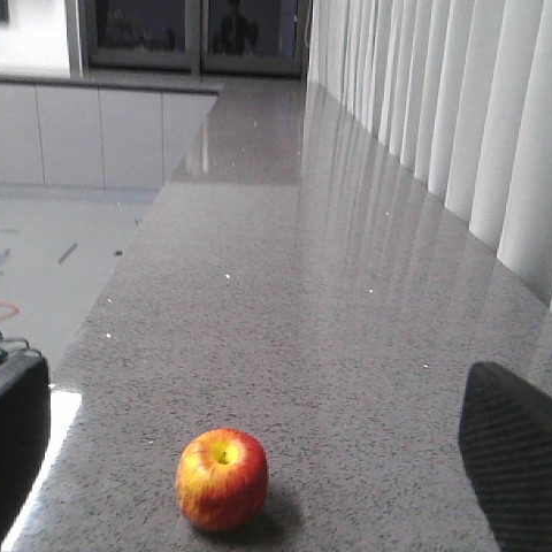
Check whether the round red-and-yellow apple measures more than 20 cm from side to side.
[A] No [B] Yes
A
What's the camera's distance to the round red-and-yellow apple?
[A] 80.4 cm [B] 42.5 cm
B
